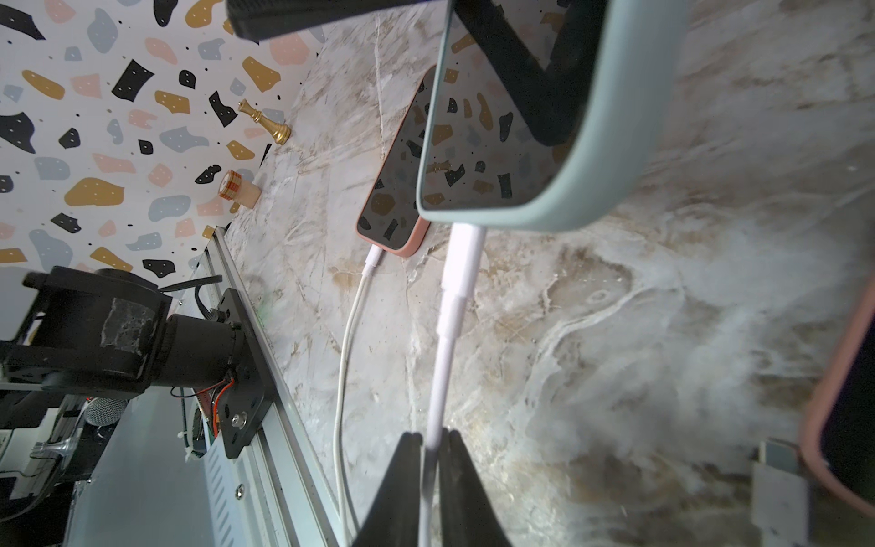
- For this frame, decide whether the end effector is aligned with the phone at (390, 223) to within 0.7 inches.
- no
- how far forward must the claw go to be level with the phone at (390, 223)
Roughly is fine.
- about 16 centimeters
